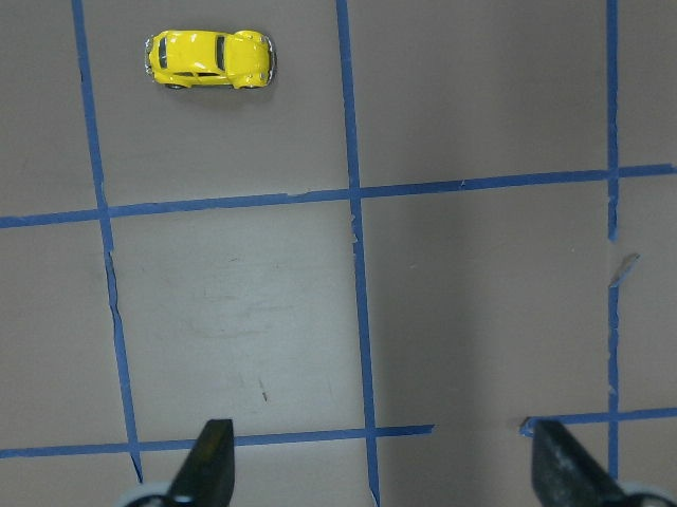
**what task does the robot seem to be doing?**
maybe picking up or moving a toy car

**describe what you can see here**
a small toy vehicle sits near the top left of a flat grey-brown surface marked into a grid with blue tape. some of the tape lines have gaps or loose bits. two dark gripper fingers poke in at the bottom edge.

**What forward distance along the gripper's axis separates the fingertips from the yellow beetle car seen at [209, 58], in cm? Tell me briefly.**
28.3 centimetres.

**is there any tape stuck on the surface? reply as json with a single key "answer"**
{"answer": "yes"}

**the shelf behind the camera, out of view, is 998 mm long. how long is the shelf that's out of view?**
the shelf is 998 mm long.

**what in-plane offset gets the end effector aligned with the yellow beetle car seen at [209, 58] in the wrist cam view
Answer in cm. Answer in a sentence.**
Adjust 12.6 centimetres left and 19.9 centimetres up.

